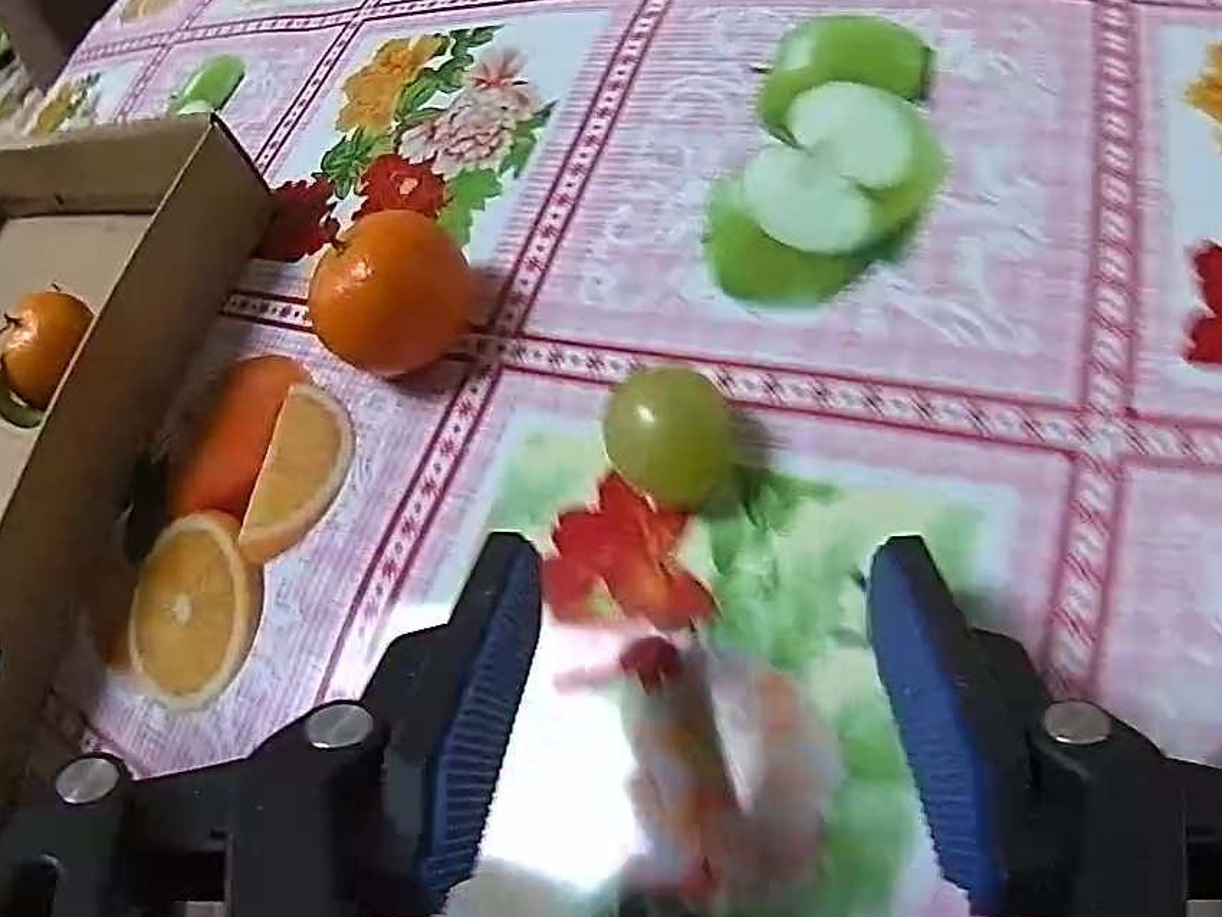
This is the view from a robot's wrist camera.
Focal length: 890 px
A gripper closing on the loose green grape at x=669, y=434 needs an opening of about 22 millimeters.
In this image, the depth of the loose green grape at x=669, y=434 is roughly 145 millimeters.
